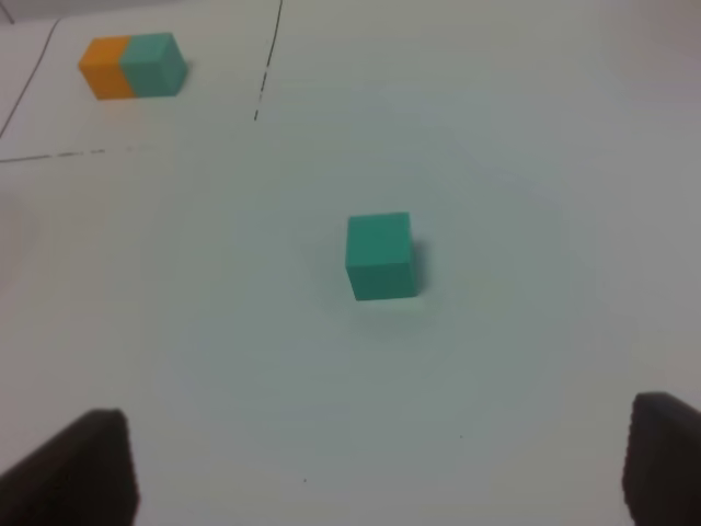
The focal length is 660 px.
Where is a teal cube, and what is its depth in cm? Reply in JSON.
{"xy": [380, 254], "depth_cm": 40.3}
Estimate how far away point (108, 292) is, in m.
0.475
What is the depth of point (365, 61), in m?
0.606
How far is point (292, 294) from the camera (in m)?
0.444
